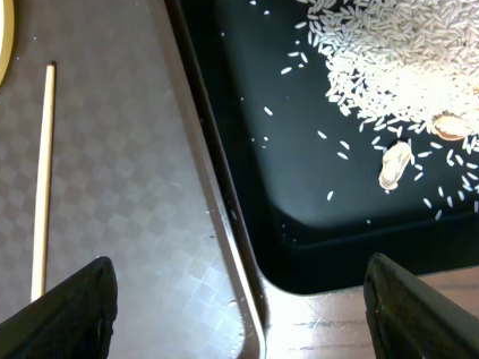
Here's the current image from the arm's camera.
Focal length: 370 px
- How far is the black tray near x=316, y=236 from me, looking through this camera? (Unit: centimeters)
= 22.7
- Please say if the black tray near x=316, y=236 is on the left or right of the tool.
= right
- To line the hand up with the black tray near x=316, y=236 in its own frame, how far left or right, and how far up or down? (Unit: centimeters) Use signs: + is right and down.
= (5.1, 7.0)
